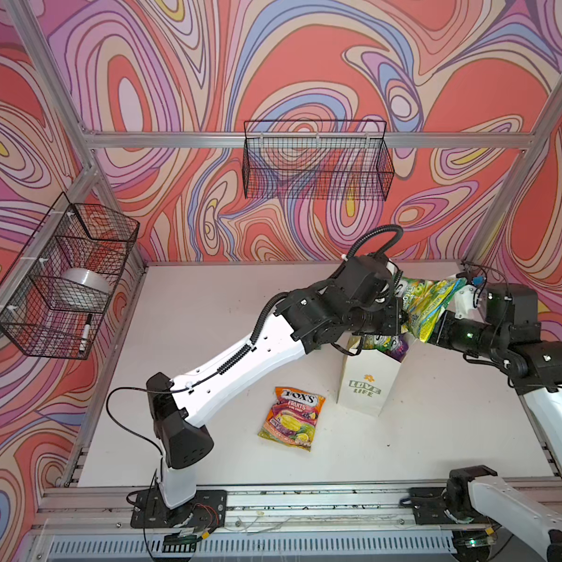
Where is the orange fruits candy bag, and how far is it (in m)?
(292, 415), 0.847 m
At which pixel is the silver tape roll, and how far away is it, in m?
(89, 277), 0.751 m
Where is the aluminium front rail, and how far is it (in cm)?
(57, 510), 75.6 cm
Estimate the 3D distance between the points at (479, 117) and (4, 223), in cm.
114.3
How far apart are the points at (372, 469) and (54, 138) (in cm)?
110.5
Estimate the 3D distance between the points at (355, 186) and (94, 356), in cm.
91.7
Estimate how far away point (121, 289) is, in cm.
115.9
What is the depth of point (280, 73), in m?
0.837
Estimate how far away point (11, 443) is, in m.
0.682
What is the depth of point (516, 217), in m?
1.041
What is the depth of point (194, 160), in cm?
98.8
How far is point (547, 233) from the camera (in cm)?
89.5
